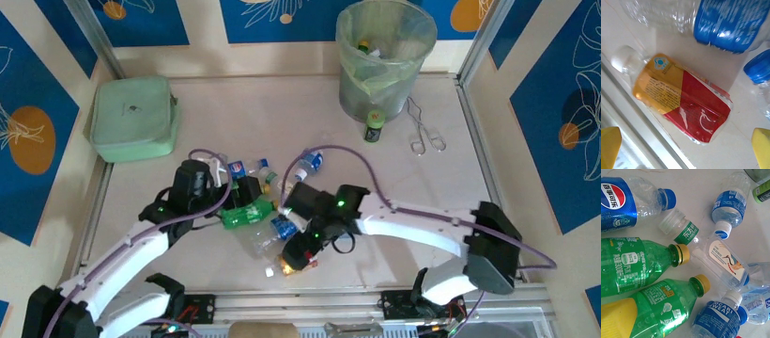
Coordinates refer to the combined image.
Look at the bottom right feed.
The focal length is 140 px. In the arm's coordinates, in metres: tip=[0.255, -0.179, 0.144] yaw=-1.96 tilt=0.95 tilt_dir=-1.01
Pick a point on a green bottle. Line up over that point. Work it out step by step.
Green bottle: at (667, 306)
Where the gripper would land: (663, 300)
Error right in the picture ≈ 0.005 m
Error up in the picture ≈ -0.006 m
Picture right, in the arm's axes = (cos(yaw), sin(yaw)) = (cos(-1.96), sin(-1.96)) = (-0.379, -0.925)
Picture up, in the arm's axes = (-sin(yaw), cos(yaw)) = (0.925, -0.379)
Move = error right × picture right + error up × picture up = 0.005 × (-0.379, -0.925) + (-0.006) × (0.925, -0.379) = (-0.007, -0.002) m
New position = tip + move = (0.255, -0.179) + (-0.007, -0.002) = (0.248, -0.181) m
Distance to move = √((-0.007)² + (-0.002)²) = 0.007 m
Lined up already (within 0.02 m)? 0.007 < 0.02, so yes
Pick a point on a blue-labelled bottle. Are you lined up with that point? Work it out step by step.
Blue-labelled bottle: at (725, 319)
Where the gripper would land: (663, 300)
Error right in the picture ≈ 0.092 m
Error up in the picture ≈ -0.028 m
Picture right, in the arm's axes = (cos(yaw), sin(yaw)) = (cos(-1.96), sin(-1.96)) = (-0.379, -0.925)
Picture up, in the arm's axes = (-sin(yaw), cos(yaw)) = (0.925, -0.379)
Move = error right × picture right + error up × picture up = 0.092 × (-0.379, -0.925) + (-0.028) × (0.925, -0.379) = (-0.061, -0.074) m
New position = tip + move = (0.255, -0.179) + (-0.061, -0.074) = (0.194, -0.253) m
Distance to move = √((-0.061)² + (-0.074)²) = 0.096 m
Lined up (within 0.02 m)? 0.096 ≥ 0.02, so no
